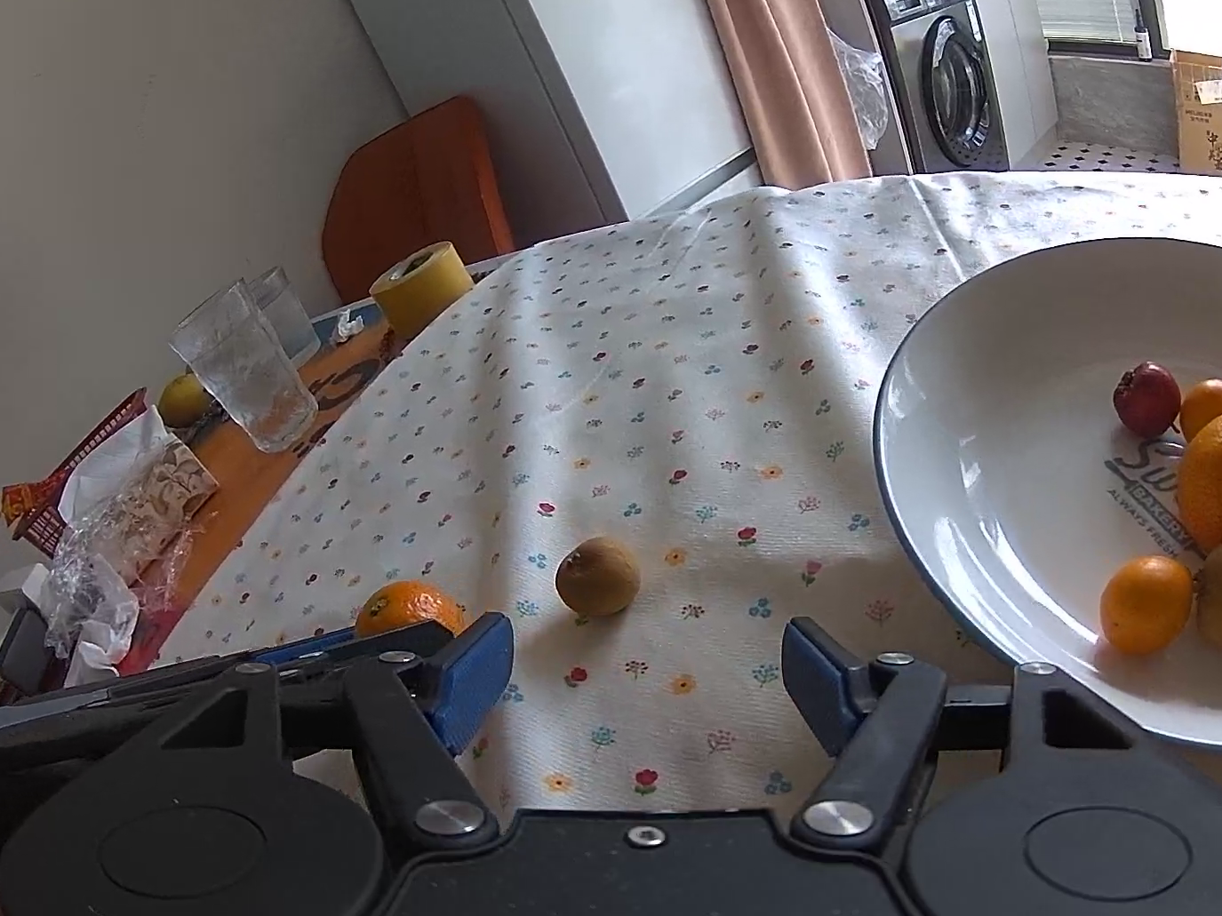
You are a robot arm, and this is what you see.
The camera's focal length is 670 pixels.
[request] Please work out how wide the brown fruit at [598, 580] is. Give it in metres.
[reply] 0.028
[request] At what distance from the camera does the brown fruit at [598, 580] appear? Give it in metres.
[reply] 0.212
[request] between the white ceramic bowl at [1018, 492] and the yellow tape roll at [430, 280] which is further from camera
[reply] yellow tape roll
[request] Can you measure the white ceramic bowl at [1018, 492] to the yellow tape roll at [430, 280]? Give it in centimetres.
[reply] 45.0
